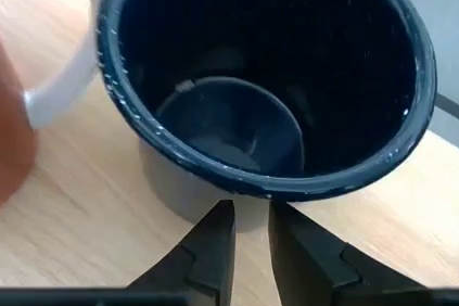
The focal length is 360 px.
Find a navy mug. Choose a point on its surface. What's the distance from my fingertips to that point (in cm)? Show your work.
Where the fingertips would meet: pixel (258, 213), depth ≈ 10.9 cm
Navy mug: pixel (265, 69), depth ≈ 15.4 cm
Forward = object depth − fingertip depth = 15.4 − 10.9 = 4.5 cm
Right of the fingertips ≈ 0.7 cm
Down from the fingertips ≈ -5.4 cm
Straight-line distance = √(forward² + right² + down²) = √(4.5² + 0.7² + (-5.4)²) = 7.1 cm
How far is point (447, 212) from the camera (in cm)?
19.5
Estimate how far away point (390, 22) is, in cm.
11.2
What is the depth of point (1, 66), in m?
0.117
